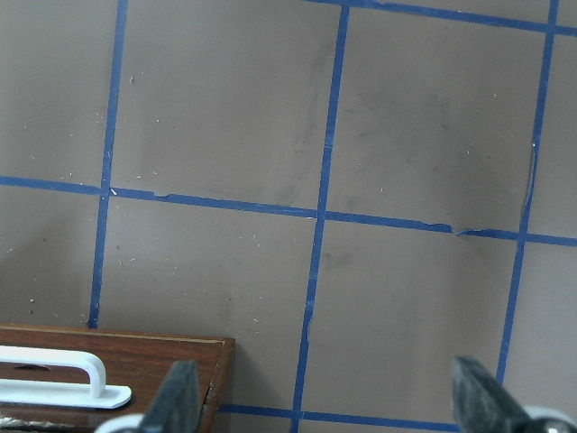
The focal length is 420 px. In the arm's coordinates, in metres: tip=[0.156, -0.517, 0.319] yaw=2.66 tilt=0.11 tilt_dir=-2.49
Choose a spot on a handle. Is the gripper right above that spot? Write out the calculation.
Handle: pixel (87, 361)
Going straight down, the gripper lands at: (291, 266)
Offset right in the picture ≈ -0.179 m
Offset up in the picture ≈ -0.060 m
Picture right, in the arm's axes = (cos(yaw), sin(yaw)) = (cos(2.66), sin(2.66)) = (-0.886, 0.463)
Picture up, in the arm's axes = (-sin(yaw), cos(yaw)) = (-0.463, -0.886)
Move = offset right * picture right + offset up * picture up = -0.179 * (-0.886, 0.463) + (-0.060) * (-0.463, -0.886) = (0.186, -0.030) m
Target = tip + move = (0.156, -0.517) + (0.186, -0.030) = (0.342, -0.547) m
Length of the move = sqrt(0.186^2 + (-0.030)^2) = 0.188 m
Lined up (within 0.02 m)? 0.188 >= 0.02, so no
